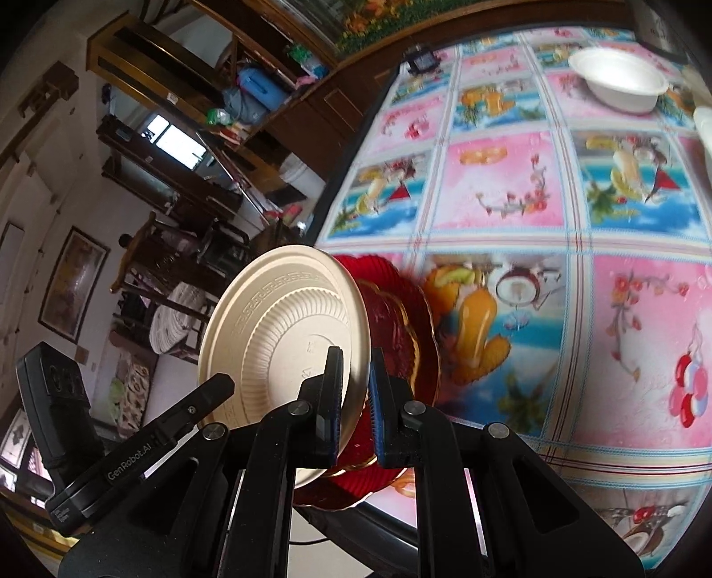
Q: What's the range from the camera to the colourful fruit-print cloth @ [534, 200]? Measure in mm. A rough figure will do. Leave out the unit.
A: 182
Q: What depth would a depth sensor at the camera report for the red plate @ [401, 325]? Measure in mm. A rough figure will do. Leave out the unit.
A: 177
Q: How far into the scene is point [179, 412], counting from the camera? Measure in mm. A rough figure will do. Leave out the unit.
A: 123
Q: Out of point [180, 379] and point [376, 214], which one is the farther away?
A: point [180, 379]
Q: Which of the two, point [338, 220] or point [183, 104], is further from the camera?
A: point [183, 104]
